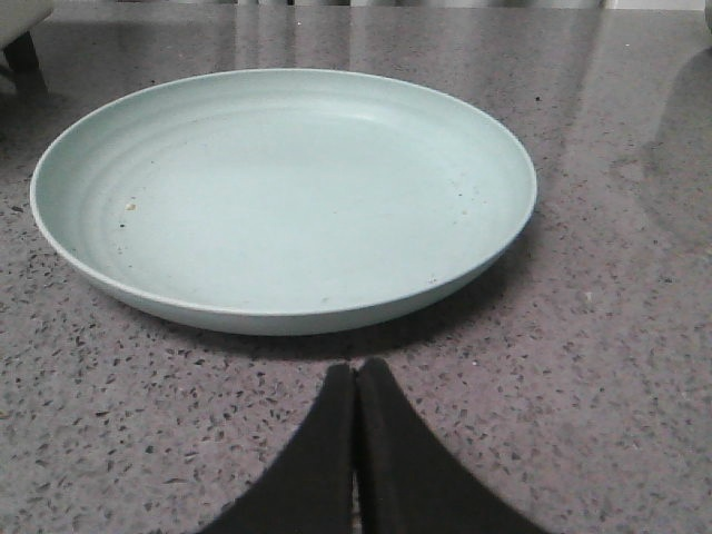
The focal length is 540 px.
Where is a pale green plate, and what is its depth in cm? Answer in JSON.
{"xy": [284, 195], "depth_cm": 25.2}
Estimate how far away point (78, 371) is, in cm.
17.2
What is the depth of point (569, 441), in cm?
15.9
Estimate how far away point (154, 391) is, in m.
0.167
